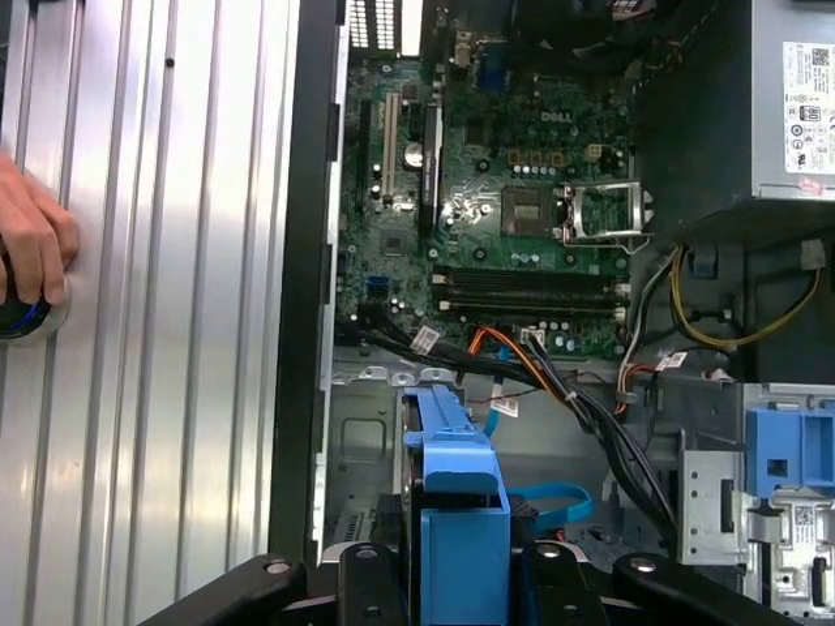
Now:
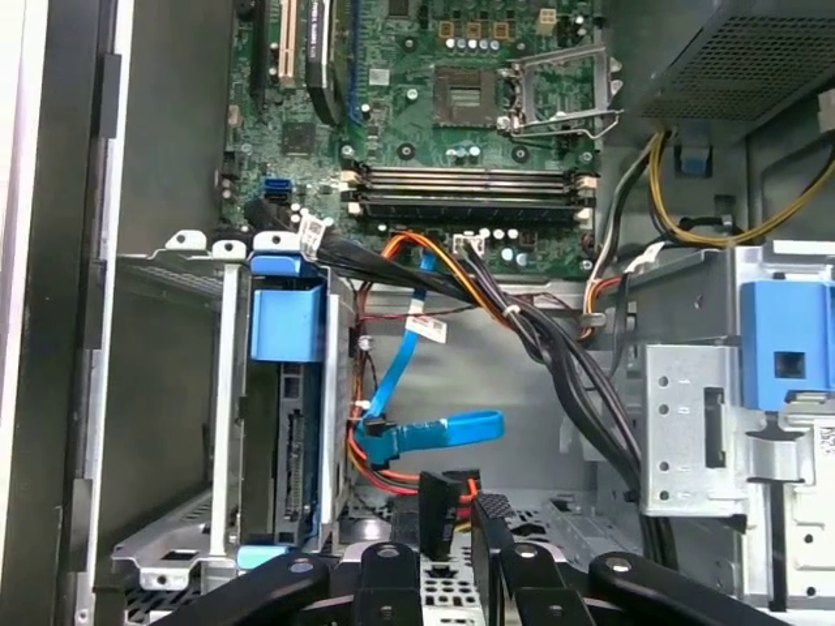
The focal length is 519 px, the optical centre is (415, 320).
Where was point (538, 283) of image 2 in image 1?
[581, 361]
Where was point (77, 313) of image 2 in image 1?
[310, 430]
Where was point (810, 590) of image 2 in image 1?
[786, 612]
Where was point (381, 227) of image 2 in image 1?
[462, 318]
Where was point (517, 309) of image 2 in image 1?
[575, 395]
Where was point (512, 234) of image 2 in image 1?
[564, 326]
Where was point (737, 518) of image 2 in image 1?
[740, 566]
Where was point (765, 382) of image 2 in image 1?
[761, 479]
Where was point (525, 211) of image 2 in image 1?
[575, 312]
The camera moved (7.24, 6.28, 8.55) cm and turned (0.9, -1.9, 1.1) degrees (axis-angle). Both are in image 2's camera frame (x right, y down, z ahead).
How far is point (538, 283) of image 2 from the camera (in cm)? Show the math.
In image 1: (581, 361)
Lens distortion: small
Corrected for the turn = (581, 361) rotated by (-0.9, 1.9, -1.1) degrees = (601, 366)
Disparity in y = 366 - 283 = 83 px
Pixels from centre = 366 - 320 = 46 px
Depth = (focal length * move down - pixels from centre * move ahead) / disparity = (519 * 6.28 - 46 * 8.55) / 83 = (3259.32 - 393.3) / 83 = 2866.02 / 83 = 34.5 cm
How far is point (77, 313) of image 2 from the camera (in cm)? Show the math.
In image 1: (310, 430)
Lens distortion: small
Corrected for the turn = (310, 430) rotated by (-0.9, 1.9, -1.1) degrees = (330, 440)
Disparity in x = 330 - 77 = 253 px
Pixels from centre = 330 - 415 = -85 px
Depth = (focal length * move right - pixels from centre * move ahead) / disparity = (519 * 7.24 - (-85) * 8.55) / 253 = (3757.56 - (-726.75)) / 253 = 4484.31 / 253 = 17.7 cm
